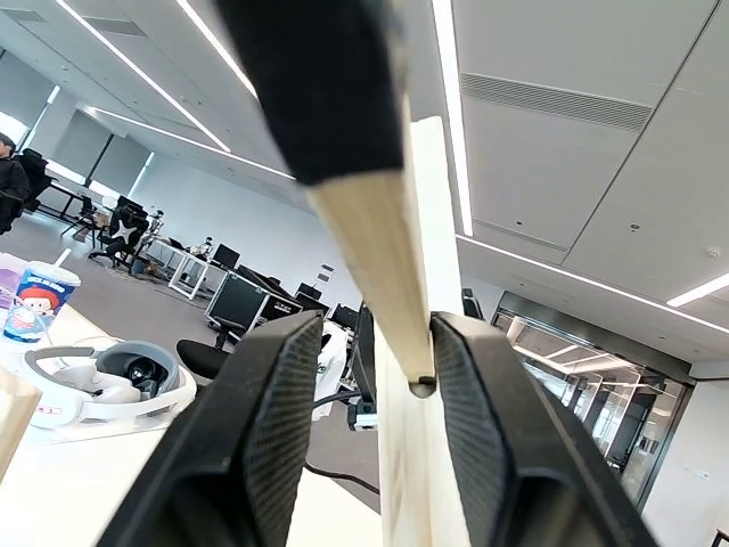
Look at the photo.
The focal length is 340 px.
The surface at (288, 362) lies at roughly 70 millimeters from the camera.
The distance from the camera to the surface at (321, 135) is 41 millimeters.
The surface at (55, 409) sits 470 millimeters from the camera.
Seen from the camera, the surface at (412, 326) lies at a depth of 86 millimeters.
